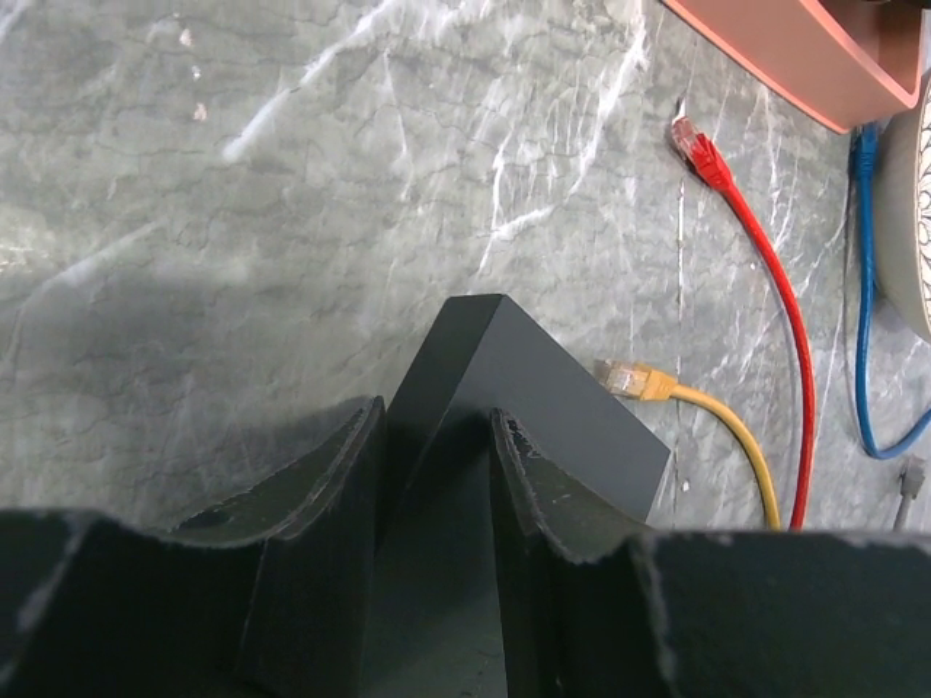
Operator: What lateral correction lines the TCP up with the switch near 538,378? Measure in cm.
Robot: right: 2.7 cm
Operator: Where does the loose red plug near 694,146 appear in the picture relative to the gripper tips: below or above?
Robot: above
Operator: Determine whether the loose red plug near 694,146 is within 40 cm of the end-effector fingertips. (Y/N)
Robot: Y
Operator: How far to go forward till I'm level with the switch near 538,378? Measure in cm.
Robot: 1.5 cm
